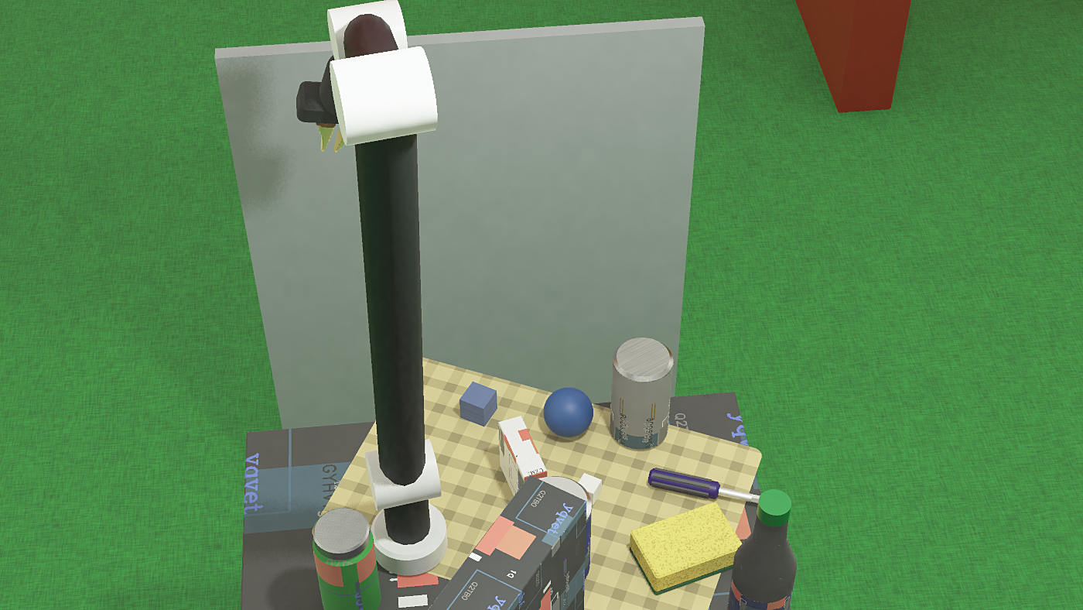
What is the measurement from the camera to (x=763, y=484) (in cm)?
252.4

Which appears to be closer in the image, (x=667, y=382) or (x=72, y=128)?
(x=667, y=382)

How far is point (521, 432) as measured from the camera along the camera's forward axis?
171.8 cm

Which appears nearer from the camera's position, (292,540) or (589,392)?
(292,540)

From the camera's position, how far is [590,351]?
90.81 inches

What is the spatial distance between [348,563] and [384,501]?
0.239ft

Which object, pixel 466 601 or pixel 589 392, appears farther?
pixel 589 392

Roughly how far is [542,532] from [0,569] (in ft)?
4.412

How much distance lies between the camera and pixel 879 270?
287.1 cm

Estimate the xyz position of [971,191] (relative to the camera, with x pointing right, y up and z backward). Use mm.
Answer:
(818, 215, -3023)

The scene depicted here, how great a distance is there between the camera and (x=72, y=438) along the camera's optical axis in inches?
102.33

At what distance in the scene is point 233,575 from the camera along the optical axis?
240.6 cm

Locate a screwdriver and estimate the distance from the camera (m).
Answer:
(695, 485), 1.737 m

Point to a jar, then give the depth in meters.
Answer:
(346,561), 1.558 meters

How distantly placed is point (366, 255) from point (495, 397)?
567 mm

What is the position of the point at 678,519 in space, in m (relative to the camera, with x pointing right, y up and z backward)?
(0.145, -0.227, -1.687)

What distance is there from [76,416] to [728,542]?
4.486ft

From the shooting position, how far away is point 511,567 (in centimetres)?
134.6

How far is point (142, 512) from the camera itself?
2.492m
